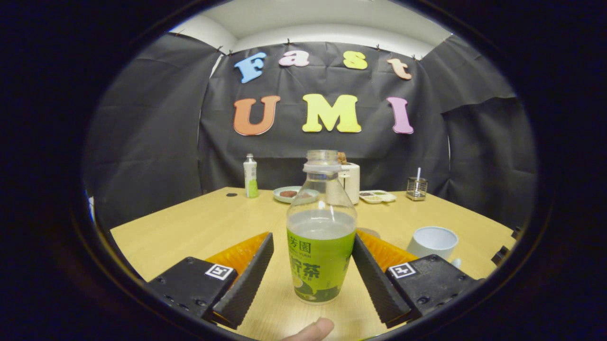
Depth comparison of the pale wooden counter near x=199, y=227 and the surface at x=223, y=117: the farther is the surface at x=223, y=117.
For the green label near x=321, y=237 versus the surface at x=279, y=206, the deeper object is the surface at x=279, y=206.
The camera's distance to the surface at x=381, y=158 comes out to 79.2 centimetres.
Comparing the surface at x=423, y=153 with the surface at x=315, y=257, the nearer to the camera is the surface at x=315, y=257.
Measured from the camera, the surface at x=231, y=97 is 82.7 centimetres away.
